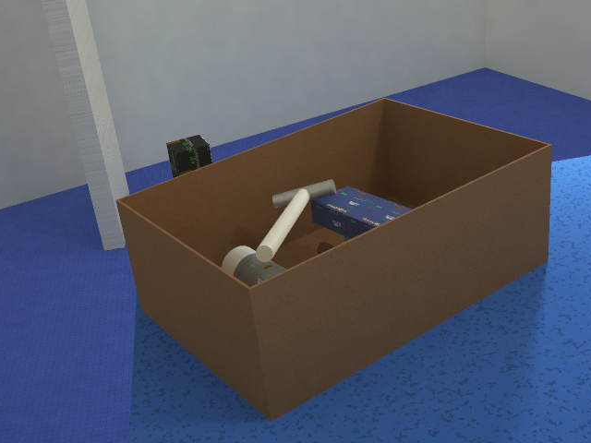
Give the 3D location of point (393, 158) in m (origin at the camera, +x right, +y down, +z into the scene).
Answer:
(0.202, -0.130, 1.668)

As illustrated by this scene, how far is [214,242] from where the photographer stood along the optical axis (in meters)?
1.478

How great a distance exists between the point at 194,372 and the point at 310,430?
0.235 meters

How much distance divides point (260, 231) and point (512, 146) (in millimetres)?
482

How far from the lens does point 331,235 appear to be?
5.233 ft

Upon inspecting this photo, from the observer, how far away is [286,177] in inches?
60.36

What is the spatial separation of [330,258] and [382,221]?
230mm

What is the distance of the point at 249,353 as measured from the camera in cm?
111.0

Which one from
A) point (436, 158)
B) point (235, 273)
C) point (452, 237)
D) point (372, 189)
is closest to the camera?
point (452, 237)

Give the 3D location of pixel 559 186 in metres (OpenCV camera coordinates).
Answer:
(0.541, -0.071, 1.679)

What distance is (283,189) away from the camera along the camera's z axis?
1.538m

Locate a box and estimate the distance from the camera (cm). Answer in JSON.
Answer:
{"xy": [354, 211], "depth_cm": 136.0}

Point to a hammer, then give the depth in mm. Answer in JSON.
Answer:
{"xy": [291, 214], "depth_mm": 1266}

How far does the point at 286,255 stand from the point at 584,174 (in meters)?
0.663

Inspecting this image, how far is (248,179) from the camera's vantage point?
4.857 ft

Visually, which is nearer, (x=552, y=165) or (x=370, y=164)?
(x=370, y=164)

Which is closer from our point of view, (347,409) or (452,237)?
(347,409)

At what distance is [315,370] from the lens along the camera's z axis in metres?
1.158

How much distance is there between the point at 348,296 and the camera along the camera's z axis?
1.152 metres
